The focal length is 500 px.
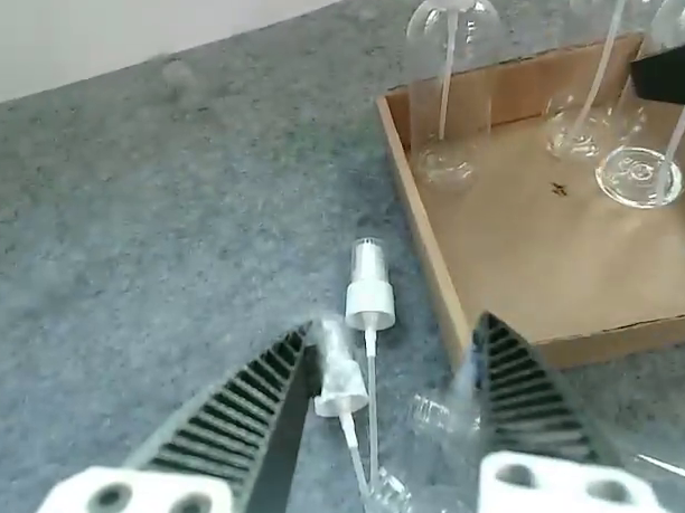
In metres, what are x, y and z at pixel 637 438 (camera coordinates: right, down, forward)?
(0.116, 0.071, 0.199)

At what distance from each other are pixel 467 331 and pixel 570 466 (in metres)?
0.111

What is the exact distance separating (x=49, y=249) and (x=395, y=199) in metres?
0.204

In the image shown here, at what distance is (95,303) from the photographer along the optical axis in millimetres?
270

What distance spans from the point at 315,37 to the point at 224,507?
36.0 cm

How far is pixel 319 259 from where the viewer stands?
0.873ft

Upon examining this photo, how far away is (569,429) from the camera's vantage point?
0.087 meters

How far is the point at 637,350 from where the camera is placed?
0.703 feet

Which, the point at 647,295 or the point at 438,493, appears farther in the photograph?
the point at 647,295

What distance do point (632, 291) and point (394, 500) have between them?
0.463 feet

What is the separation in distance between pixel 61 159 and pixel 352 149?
0.197m

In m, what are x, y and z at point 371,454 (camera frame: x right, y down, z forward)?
(0.012, 0.082, 0.209)

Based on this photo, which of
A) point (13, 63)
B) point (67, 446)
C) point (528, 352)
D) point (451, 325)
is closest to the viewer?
point (528, 352)

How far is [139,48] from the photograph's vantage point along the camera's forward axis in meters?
0.382

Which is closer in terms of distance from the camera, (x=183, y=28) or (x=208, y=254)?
(x=208, y=254)

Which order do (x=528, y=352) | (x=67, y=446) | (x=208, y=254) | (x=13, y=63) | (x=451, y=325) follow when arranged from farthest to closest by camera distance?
1. (x=13, y=63)
2. (x=208, y=254)
3. (x=67, y=446)
4. (x=451, y=325)
5. (x=528, y=352)

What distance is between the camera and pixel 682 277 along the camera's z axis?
232 millimetres

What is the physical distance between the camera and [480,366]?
0.109 m

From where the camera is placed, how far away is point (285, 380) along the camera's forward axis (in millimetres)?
110

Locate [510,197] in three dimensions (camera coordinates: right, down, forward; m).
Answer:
(0.089, -0.031, 0.270)

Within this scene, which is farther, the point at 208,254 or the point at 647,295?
the point at 208,254

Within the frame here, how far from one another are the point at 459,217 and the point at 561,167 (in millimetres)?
64

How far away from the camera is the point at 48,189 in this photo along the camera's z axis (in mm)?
325
